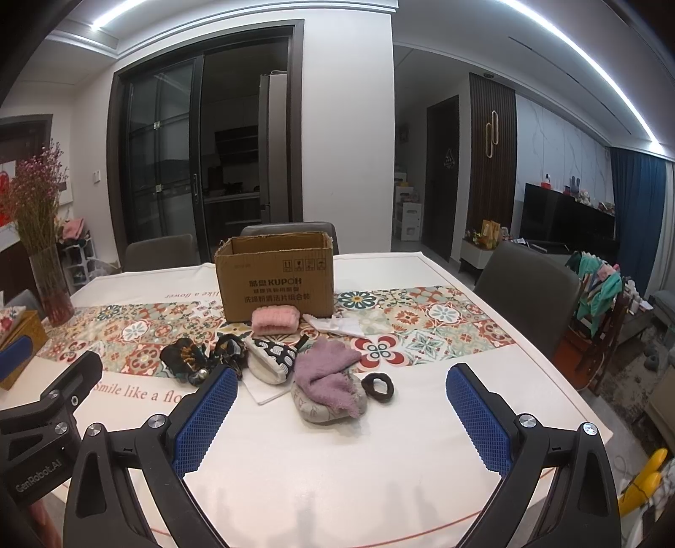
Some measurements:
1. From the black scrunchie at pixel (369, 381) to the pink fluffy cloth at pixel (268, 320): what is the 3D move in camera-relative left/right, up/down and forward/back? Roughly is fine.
left by 178 millimeters, up by 79 millimeters, forward by 105 millimeters
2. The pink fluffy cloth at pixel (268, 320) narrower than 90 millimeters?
yes
